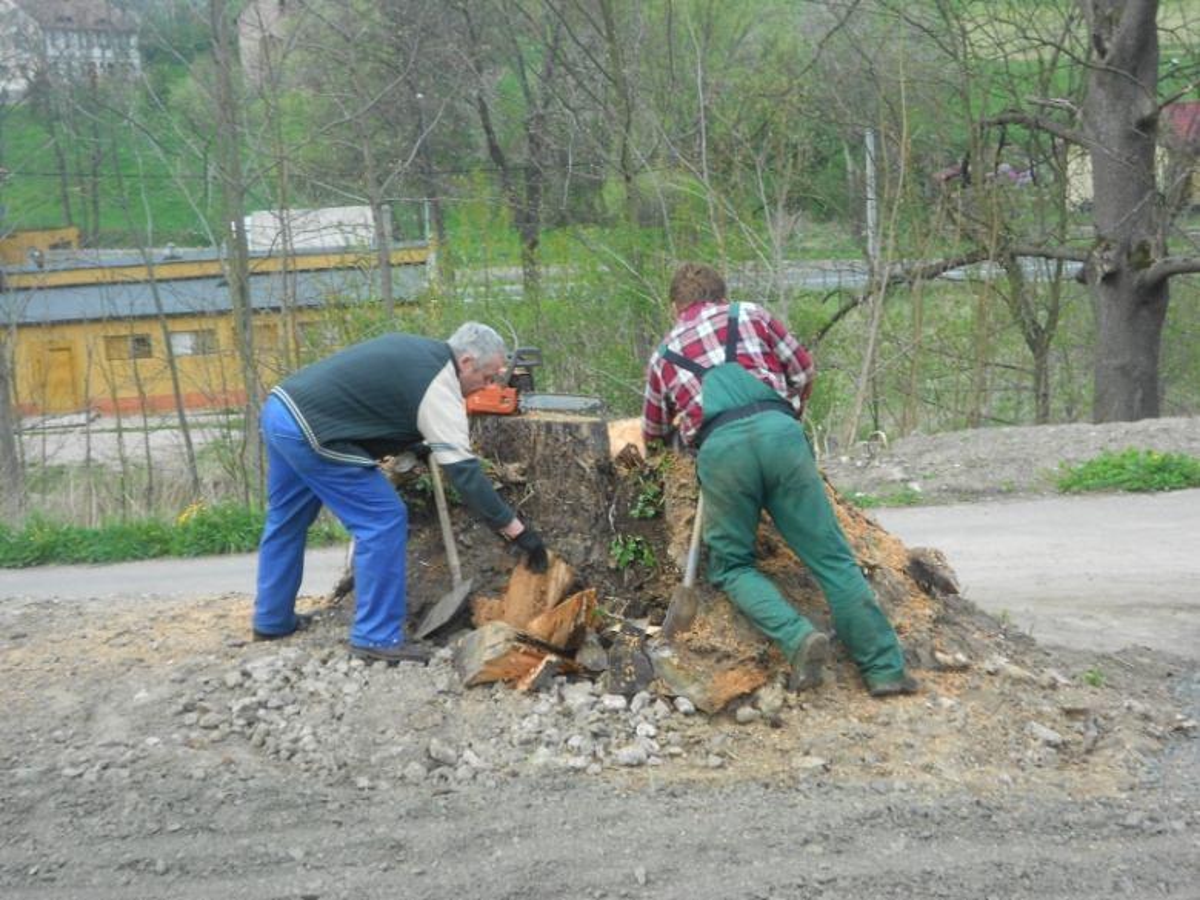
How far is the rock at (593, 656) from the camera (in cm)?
571.1
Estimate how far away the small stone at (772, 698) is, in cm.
532.4
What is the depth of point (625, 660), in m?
5.50
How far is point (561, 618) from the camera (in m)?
5.73
